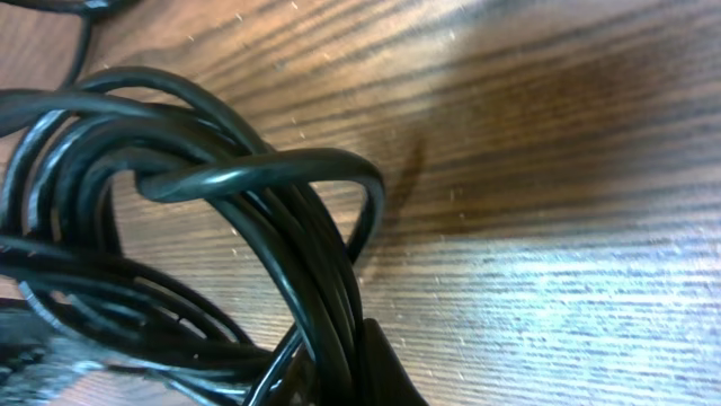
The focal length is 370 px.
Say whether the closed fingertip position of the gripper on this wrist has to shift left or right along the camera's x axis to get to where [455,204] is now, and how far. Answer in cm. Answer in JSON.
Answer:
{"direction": "right", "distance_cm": 2.8}

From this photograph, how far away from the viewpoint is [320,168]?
7.0 centimetres

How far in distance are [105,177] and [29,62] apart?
0.153 metres

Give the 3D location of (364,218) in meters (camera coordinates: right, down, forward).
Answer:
(0.002, 0.005, 0.113)

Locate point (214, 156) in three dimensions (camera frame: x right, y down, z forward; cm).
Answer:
(-2.8, -0.9, 7.1)

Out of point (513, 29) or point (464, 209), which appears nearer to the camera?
point (513, 29)

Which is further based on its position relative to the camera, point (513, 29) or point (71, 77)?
point (71, 77)

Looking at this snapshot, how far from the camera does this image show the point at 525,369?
11.2 cm

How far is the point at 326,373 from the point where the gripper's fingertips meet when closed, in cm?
3.0

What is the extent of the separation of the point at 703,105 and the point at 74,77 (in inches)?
8.78

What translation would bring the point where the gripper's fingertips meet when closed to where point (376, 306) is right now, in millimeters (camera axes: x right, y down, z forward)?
(7, 3, 36)

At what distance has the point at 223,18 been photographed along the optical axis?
11.7cm

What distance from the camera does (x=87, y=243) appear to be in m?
0.095

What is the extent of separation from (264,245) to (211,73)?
8.6 cm

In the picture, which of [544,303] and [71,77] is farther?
[71,77]

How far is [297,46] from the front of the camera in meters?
0.109

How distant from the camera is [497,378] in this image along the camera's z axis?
0.118 meters

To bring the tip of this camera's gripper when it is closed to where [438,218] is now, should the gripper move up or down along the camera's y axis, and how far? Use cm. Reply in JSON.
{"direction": "up", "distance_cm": 3.0}

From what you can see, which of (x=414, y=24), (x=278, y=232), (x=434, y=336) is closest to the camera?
(x=278, y=232)

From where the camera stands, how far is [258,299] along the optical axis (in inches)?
6.38

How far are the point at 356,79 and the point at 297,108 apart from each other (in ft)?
0.076

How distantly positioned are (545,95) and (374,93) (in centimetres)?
4.3

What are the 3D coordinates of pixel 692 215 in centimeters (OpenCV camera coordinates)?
(7.3, 0.3, 7.9)

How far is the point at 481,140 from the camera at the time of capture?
3.70 inches

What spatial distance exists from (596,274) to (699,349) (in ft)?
0.091

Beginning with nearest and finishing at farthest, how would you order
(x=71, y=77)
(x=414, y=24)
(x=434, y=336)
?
(x=414, y=24)
(x=434, y=336)
(x=71, y=77)

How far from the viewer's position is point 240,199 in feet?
0.227
